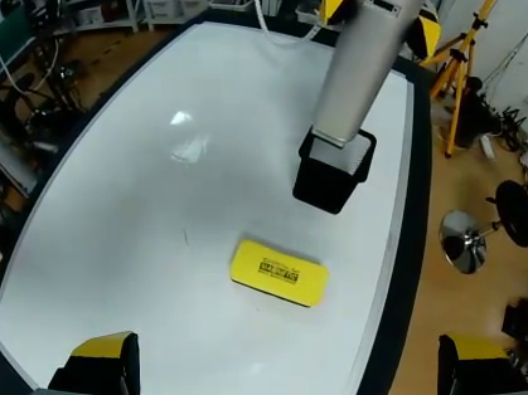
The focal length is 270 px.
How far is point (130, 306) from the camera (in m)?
0.287
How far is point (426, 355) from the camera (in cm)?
104.1
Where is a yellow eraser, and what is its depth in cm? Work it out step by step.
Position in the image: (264, 268)
Opposite edges: (233, 257), (322, 289)
Size in the image = √((322 − 233)² + (289 − 257)²) = 95 px
Physical size ≈ 10.9 cm
Depth = focal length × physical size / size in the image = 270 × 10.9 / 95 = 31.0 cm
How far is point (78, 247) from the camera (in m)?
0.303
